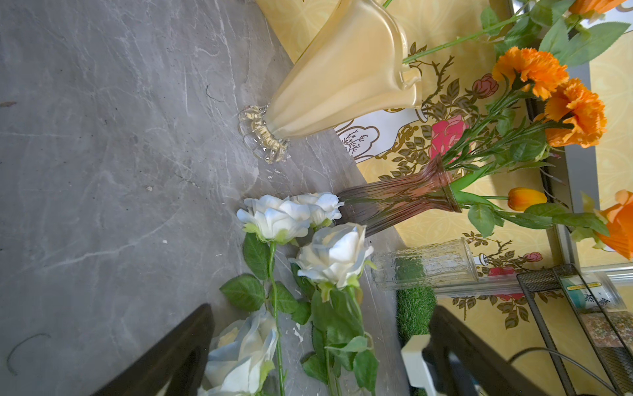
how far left or right do the fingers have to go to be in line with the orange rose at (574, 105)
Report lengths in m.

right 0.294 m

How far does the orange-yellow tulip at (524, 197) sit to either side of the jaws (m)?

right 0.309 m

Which would be closer to the fingertips, the green stem at (515, 18) or the pale blue-white rose at (278, 219)?

the pale blue-white rose

